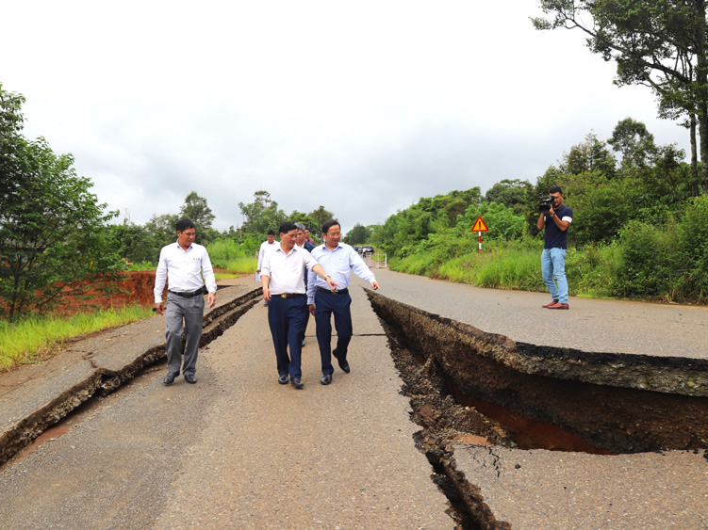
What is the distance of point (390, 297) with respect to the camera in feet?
32.2

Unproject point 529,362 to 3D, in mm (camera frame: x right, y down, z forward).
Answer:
(1523, 854, 3831)

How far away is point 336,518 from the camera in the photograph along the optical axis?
200cm

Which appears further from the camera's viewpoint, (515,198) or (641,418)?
(515,198)

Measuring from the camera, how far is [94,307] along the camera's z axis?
9.53 metres

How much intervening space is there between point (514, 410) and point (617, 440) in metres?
1.04

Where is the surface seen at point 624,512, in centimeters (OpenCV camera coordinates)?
(127, 117, 208)

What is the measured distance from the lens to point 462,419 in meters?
3.48

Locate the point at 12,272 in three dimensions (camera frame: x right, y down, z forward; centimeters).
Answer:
(-627, 14, 784)

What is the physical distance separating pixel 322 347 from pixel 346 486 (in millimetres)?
2014

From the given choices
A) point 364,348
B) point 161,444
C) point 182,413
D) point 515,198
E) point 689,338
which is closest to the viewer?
point 161,444

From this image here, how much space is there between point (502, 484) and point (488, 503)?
22 centimetres

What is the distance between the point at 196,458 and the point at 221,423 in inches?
23.4

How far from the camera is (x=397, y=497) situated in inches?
85.9

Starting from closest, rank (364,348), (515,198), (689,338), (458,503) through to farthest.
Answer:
(458,503)
(689,338)
(364,348)
(515,198)

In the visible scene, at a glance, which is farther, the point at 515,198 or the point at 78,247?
the point at 515,198

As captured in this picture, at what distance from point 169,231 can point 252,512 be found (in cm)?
3024

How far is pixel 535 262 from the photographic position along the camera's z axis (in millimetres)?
11886

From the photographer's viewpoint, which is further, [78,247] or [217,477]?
[78,247]

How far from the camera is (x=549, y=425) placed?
401cm

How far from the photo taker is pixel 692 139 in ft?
51.1

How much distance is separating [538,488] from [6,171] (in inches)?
368

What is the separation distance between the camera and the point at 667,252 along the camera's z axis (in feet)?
26.8
